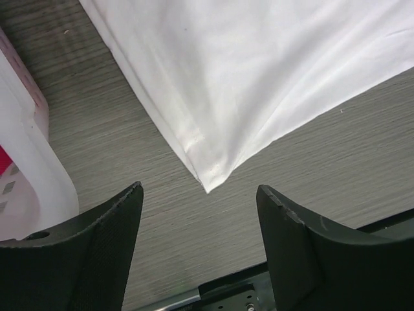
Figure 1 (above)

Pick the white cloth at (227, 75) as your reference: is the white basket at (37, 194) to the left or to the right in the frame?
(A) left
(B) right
A
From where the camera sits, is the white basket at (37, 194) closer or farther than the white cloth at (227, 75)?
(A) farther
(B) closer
B
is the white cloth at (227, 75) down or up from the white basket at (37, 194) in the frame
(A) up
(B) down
A
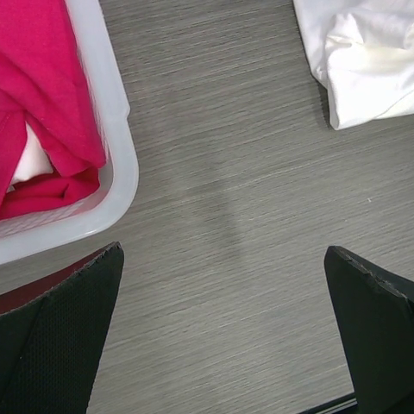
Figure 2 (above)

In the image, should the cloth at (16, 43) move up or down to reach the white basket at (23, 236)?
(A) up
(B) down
B
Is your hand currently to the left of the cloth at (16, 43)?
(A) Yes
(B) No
B
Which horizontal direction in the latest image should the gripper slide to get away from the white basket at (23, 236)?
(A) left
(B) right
B
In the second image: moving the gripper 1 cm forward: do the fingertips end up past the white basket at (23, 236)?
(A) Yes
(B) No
B
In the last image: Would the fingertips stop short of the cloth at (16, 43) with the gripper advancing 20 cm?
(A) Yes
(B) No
B
